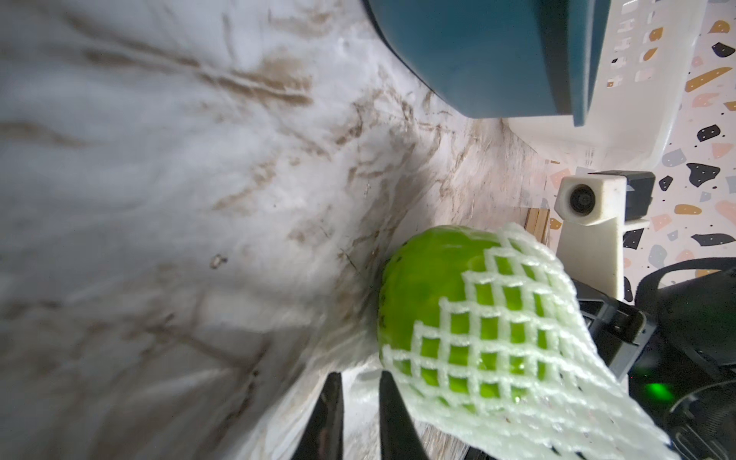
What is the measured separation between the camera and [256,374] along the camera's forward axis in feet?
0.270

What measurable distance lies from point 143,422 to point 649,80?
0.281 meters

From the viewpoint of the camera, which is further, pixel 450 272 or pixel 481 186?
pixel 481 186

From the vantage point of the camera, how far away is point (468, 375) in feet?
0.290

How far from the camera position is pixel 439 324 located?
0.092m

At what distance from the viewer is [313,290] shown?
0.314 feet

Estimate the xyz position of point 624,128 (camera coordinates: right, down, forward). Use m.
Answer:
(0.177, -0.071, 0.175)

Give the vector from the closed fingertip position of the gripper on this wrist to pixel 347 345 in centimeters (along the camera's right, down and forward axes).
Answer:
(-0.8, -0.6, 2.1)

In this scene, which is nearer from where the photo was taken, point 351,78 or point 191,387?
point 191,387

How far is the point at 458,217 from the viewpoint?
0.199 metres

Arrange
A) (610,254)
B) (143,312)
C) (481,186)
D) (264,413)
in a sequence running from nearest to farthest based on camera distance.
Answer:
(143,312)
(264,413)
(610,254)
(481,186)

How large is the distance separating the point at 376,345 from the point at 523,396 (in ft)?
0.221

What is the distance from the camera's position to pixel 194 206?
62 mm

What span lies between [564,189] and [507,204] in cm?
13.0

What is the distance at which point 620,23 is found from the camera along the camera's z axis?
0.169m

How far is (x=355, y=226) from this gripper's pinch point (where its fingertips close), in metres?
0.057

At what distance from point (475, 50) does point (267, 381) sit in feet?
0.408

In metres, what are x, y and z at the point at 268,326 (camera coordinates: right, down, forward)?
(-0.031, 0.026, 0.083)

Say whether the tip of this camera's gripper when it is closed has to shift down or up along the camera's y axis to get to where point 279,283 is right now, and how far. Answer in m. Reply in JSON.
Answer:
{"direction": "up", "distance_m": 0.037}

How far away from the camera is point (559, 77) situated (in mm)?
86

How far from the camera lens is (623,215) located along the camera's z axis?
0.169 m

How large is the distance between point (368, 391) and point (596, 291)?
163 mm

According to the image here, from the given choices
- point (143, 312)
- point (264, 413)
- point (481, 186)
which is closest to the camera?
point (143, 312)

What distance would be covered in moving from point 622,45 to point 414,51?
0.174m

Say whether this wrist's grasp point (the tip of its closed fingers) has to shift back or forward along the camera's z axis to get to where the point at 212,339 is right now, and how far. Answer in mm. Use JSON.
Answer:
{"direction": "back", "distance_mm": 25}

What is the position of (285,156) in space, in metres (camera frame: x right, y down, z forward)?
(-0.024, -0.023, 0.078)
